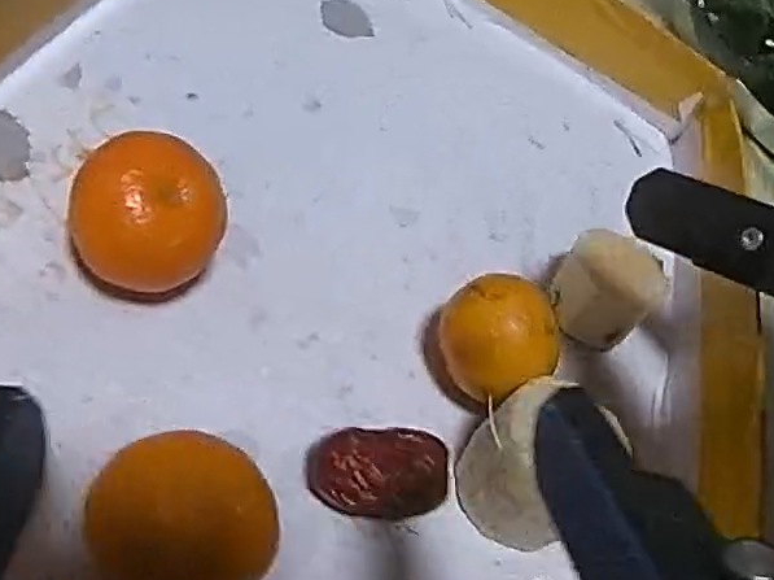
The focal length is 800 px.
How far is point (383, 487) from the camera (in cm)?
16.3
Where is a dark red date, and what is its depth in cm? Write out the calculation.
Location: (389, 474)
Endpoints: (306, 474), (449, 474)
Apparent size = 449 - 306 = 143 px
Physical size ≈ 3.2 cm
Depth = focal length · physical size / apparent size = 800 · 3.2 / 143 = 17.9 cm
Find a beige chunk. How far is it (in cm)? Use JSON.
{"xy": [612, 280], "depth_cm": 21.6}
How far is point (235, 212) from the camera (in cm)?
21.4
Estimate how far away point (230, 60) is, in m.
0.254
